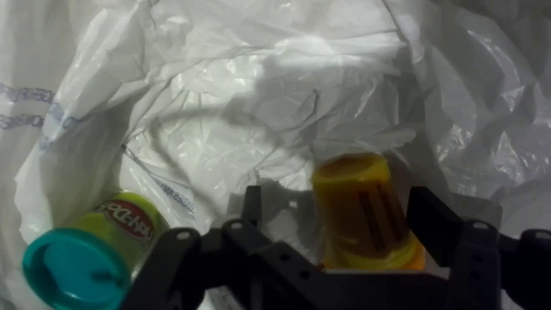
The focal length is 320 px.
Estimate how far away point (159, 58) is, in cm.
15.1
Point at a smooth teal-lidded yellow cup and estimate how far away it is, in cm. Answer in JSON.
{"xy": [92, 260], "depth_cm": 15.1}
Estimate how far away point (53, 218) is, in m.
0.151
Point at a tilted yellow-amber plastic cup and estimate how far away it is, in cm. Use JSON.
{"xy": [363, 219], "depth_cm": 13.8}
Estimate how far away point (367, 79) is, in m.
0.153
